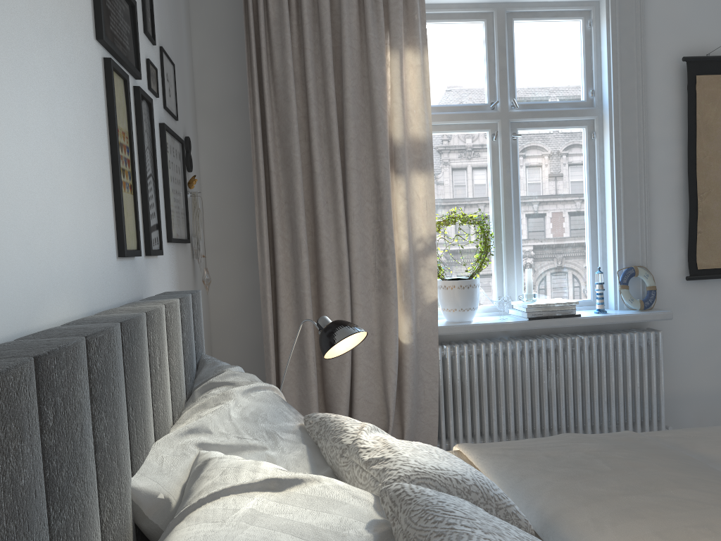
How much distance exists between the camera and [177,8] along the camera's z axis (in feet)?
8.68

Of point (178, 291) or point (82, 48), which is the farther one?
point (178, 291)

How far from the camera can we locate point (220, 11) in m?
2.98

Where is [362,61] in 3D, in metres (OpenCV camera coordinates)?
(0.01, -1.01, 2.85)

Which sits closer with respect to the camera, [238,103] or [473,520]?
[473,520]

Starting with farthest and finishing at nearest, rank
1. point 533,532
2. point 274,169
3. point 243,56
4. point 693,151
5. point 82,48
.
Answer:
point 693,151 > point 243,56 > point 274,169 > point 82,48 > point 533,532

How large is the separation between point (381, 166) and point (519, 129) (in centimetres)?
90

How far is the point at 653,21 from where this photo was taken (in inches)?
125

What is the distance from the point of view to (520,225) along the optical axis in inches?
129

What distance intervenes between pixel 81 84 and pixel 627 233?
8.85ft

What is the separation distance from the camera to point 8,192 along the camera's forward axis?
1.02 m

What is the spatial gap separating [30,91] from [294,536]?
90 centimetres

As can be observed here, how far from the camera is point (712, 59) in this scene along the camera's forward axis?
316 centimetres

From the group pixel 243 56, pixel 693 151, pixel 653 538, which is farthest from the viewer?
pixel 693 151

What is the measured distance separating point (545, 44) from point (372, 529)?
2926 millimetres

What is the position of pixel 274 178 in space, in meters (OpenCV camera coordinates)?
(-0.38, -0.46, 2.79)

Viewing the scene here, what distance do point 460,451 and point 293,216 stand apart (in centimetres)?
136

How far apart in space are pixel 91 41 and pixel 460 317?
2089 mm

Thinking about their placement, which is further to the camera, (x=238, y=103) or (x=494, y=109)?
(x=494, y=109)

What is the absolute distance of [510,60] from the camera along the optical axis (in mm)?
3218

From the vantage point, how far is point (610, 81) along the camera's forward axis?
10.4 feet

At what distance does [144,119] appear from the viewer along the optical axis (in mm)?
1924

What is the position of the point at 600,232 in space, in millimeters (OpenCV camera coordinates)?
(1266, -259, 3286)
